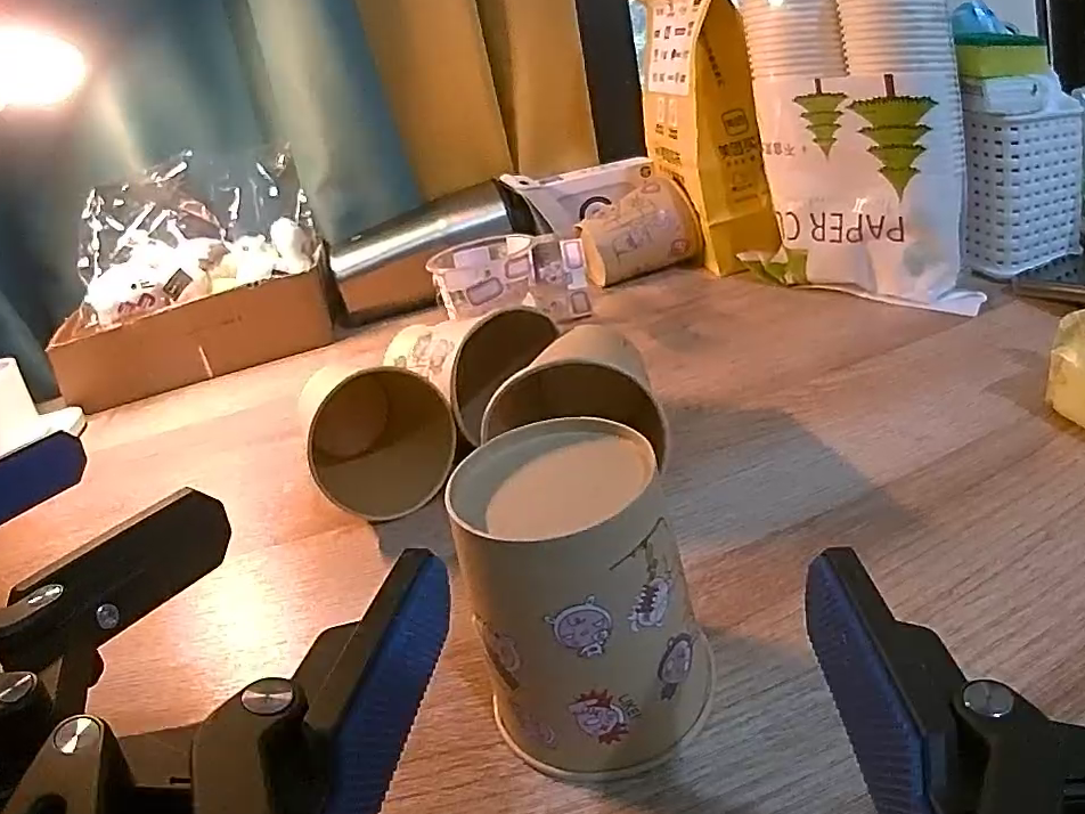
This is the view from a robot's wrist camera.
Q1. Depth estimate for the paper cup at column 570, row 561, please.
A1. 15 cm

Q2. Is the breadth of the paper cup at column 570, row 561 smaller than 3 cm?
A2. no

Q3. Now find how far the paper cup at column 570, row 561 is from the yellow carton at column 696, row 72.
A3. 41 cm

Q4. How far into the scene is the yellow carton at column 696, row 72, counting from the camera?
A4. 46 cm

